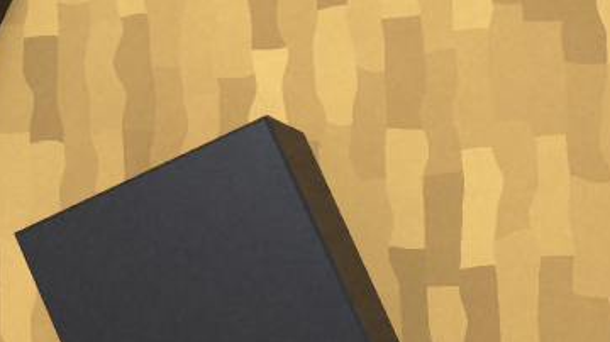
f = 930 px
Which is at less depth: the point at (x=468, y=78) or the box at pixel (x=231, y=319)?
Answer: box at pixel (x=231, y=319)
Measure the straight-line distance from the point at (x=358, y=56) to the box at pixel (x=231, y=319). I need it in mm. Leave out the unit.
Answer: 113
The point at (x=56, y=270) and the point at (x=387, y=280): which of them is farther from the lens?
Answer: point at (x=387, y=280)
